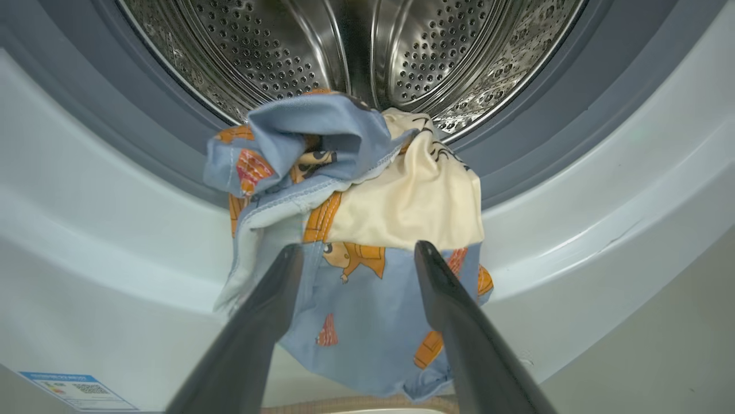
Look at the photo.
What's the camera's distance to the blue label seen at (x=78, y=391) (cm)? 23.8 centimeters.
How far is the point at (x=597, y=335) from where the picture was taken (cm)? 28.8 centimeters.
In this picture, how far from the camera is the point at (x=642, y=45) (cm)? 13.4 centimeters.
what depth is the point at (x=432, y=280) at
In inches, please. 3.3 inches.
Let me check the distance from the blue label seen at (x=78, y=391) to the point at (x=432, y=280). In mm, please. 350 millimeters.
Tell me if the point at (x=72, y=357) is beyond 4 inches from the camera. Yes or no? Yes.
